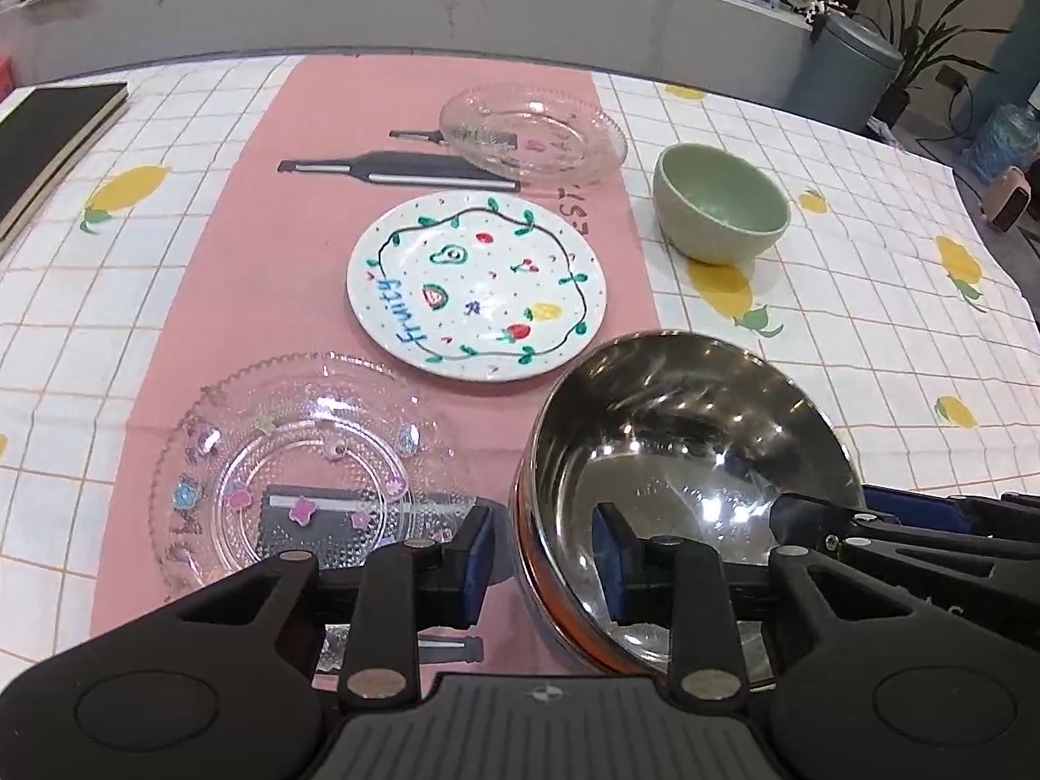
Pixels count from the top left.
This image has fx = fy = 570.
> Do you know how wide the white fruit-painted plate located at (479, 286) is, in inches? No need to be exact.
6 inches
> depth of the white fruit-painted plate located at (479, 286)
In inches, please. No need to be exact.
13 inches
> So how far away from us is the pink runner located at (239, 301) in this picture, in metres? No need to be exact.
0.30 metres
